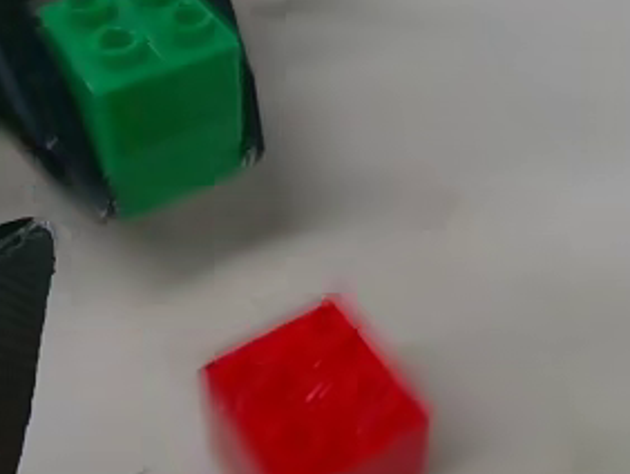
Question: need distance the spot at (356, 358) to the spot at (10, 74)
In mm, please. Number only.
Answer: 92

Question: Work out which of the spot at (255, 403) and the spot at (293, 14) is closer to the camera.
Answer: spot at (255, 403)

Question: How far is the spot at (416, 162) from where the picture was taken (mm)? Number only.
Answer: 245

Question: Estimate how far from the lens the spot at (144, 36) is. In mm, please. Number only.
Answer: 167

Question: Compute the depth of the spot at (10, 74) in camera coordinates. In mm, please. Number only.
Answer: 181

